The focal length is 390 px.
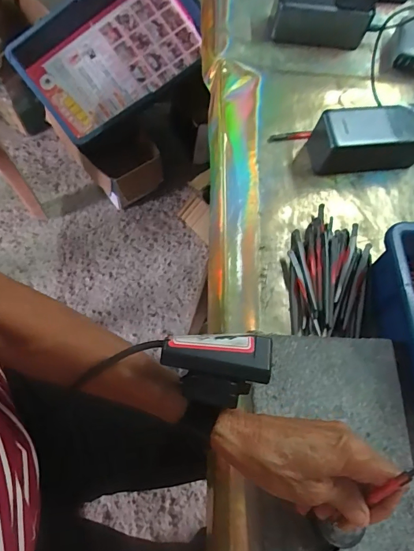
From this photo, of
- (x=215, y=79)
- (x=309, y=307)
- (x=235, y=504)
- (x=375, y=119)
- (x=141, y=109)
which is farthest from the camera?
(x=141, y=109)

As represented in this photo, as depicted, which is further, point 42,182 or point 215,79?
point 42,182

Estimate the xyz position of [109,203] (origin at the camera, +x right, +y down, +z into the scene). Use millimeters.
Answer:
(-262, -187, 1049)

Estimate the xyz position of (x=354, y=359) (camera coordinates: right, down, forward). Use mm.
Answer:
(133, 78, 358)

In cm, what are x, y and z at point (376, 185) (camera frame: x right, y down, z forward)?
(20.4, -10.6, 50.5)

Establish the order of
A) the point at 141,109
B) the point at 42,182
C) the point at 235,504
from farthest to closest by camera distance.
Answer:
the point at 42,182
the point at 141,109
the point at 235,504

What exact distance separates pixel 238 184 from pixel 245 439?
341mm

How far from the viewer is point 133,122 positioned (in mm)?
973

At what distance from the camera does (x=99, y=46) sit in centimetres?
95.4

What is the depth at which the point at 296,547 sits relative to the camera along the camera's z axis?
29.2cm

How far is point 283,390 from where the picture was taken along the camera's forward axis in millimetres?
341

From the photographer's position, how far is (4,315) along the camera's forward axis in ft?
0.814

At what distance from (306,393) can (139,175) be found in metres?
0.738

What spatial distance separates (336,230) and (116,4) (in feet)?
2.789

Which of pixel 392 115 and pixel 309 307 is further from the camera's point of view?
pixel 392 115

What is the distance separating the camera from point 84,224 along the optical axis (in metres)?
1.022

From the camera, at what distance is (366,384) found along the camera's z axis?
13.84 inches

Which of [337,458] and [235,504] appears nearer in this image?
[337,458]

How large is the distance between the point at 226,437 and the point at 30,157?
1.071 meters

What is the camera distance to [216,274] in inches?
18.38

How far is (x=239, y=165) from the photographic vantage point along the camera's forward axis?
51.1cm

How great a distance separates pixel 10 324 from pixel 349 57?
584mm

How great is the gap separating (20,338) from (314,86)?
49.5cm
